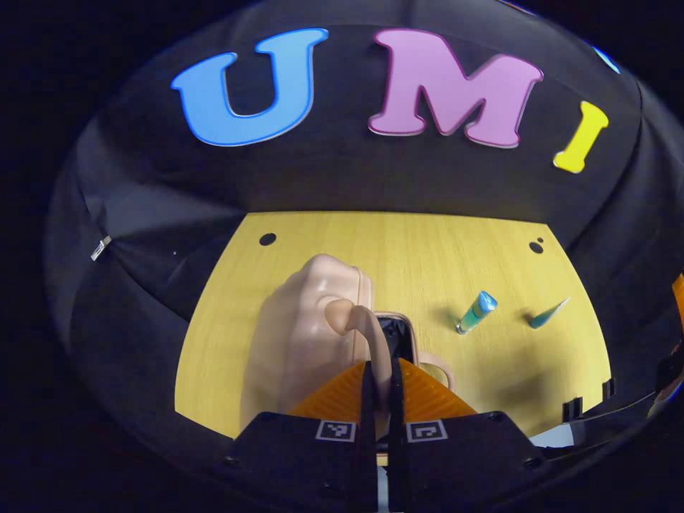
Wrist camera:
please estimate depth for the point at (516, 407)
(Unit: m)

0.276 m

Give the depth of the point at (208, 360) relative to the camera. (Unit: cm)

45.5 cm

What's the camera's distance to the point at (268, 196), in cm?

65.8 cm

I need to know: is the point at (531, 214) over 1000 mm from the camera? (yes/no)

no

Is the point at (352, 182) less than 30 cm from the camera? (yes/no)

no

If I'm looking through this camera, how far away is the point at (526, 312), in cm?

42.9 cm

